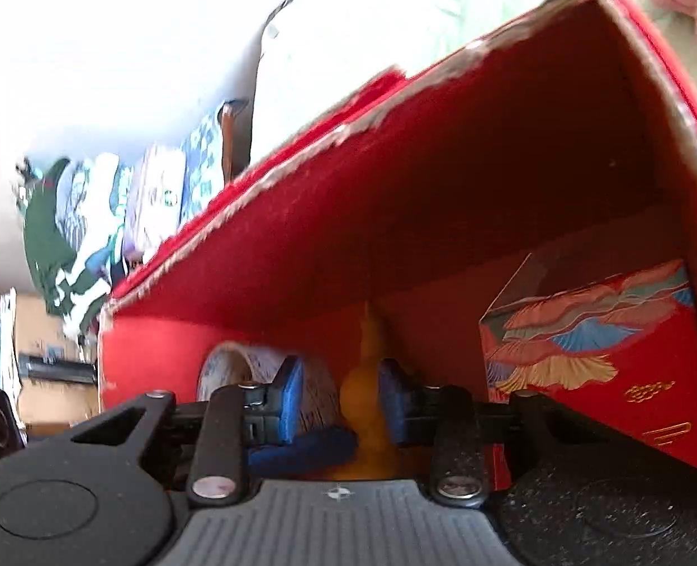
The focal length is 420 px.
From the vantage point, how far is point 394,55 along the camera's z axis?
0.959ft

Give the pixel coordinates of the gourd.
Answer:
(364, 394)

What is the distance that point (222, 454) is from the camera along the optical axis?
0.218 ft

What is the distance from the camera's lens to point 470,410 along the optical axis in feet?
0.281

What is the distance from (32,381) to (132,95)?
2.794ft

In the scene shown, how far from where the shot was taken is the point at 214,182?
498 mm

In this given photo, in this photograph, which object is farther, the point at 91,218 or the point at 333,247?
the point at 91,218

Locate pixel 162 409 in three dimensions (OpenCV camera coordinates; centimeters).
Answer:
(-4.2, 2.9, 8.5)

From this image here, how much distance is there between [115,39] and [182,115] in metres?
0.206

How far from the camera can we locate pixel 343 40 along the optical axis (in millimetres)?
340

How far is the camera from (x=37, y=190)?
1.912 feet

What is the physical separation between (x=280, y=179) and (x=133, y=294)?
5.59 inches

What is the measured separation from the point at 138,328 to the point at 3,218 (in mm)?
1094

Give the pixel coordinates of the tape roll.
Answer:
(230, 366)

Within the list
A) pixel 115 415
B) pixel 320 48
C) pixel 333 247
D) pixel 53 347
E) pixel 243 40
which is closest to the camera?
pixel 115 415

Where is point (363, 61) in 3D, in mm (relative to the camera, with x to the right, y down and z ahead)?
(13, -186, 318)

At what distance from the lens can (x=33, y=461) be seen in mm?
50

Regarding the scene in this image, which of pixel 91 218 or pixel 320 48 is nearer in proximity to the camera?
pixel 320 48

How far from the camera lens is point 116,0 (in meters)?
0.397
